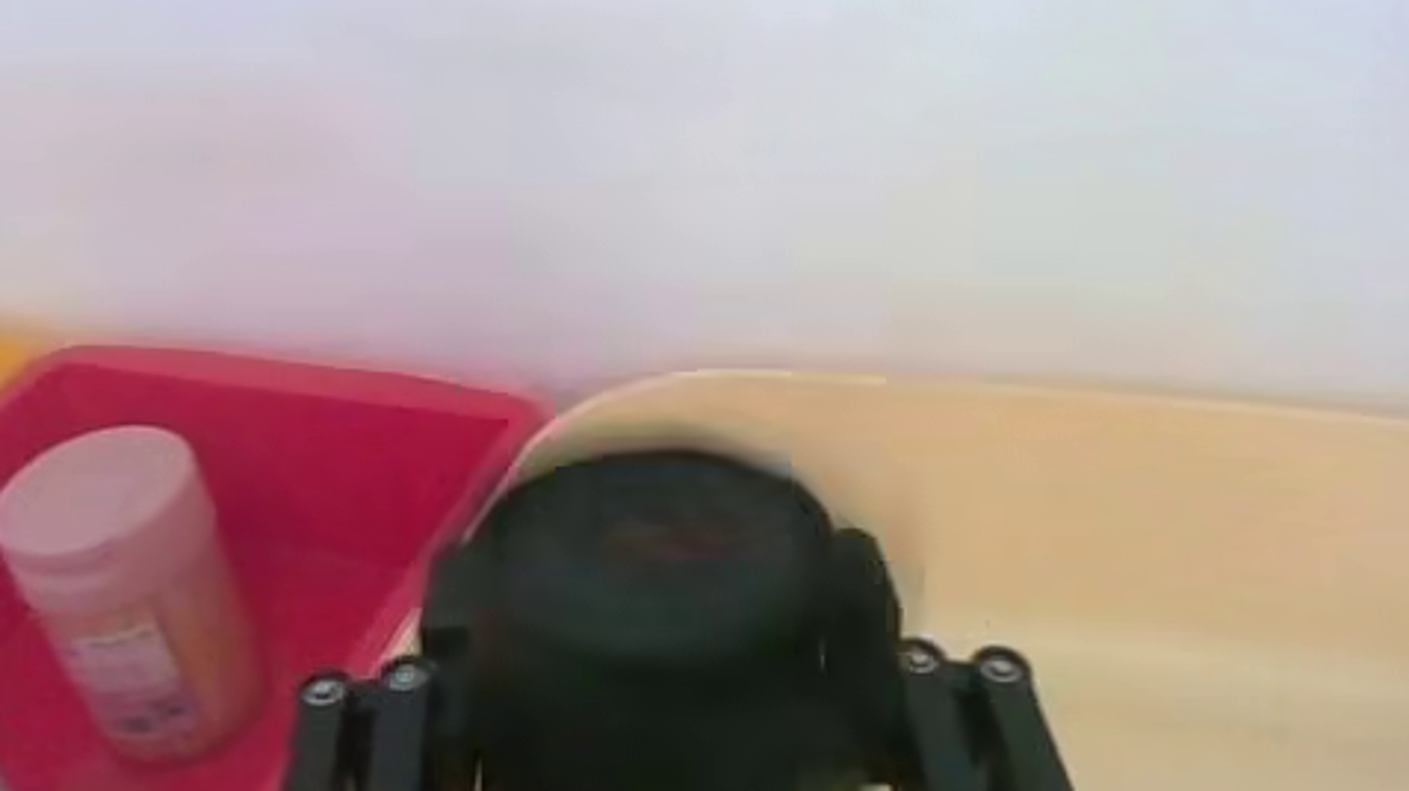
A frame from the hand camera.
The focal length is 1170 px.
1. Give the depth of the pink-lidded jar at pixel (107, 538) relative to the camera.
0.275 meters
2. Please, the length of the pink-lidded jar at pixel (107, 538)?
0.091 meters
